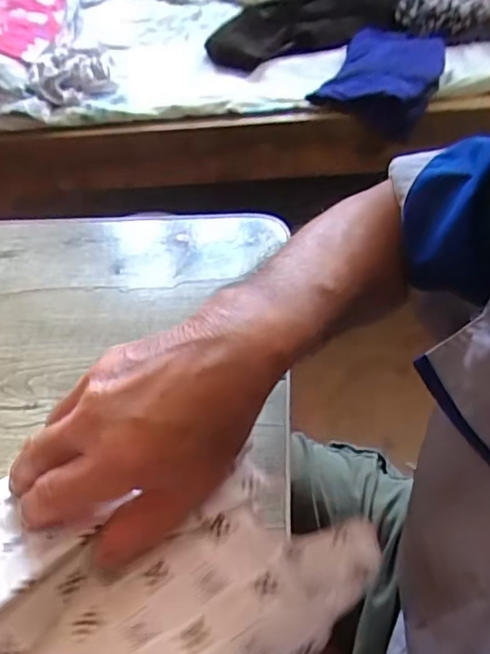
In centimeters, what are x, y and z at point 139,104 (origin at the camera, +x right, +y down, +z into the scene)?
(-20.5, -43.3, 109.2)

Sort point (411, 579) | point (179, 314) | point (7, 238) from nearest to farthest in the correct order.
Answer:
point (411, 579), point (179, 314), point (7, 238)

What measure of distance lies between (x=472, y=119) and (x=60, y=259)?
2.965ft

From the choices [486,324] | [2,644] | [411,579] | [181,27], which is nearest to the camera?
[2,644]

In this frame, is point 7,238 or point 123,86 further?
point 123,86

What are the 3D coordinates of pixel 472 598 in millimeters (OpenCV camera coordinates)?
(131, 156, 316)

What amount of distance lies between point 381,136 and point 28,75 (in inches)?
27.13

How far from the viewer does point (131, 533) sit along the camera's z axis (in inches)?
10.61

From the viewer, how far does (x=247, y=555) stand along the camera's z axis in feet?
0.893

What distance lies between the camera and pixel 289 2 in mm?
1334

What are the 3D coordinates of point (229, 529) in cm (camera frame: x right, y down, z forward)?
(-0.8, 10.4, 28.0)

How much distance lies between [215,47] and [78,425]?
109.5 centimetres

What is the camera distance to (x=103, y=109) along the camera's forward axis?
106.6cm

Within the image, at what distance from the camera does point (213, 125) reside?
101.0cm

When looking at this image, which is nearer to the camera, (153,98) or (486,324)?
(486,324)

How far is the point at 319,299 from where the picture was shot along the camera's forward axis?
0.986 feet

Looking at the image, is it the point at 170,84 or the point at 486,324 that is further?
the point at 170,84

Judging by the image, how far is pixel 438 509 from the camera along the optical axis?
34.7cm

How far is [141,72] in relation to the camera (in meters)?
1.161

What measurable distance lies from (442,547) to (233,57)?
1073 millimetres

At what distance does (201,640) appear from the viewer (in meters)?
0.249

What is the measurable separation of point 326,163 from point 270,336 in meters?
0.866

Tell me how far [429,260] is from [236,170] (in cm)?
75.5
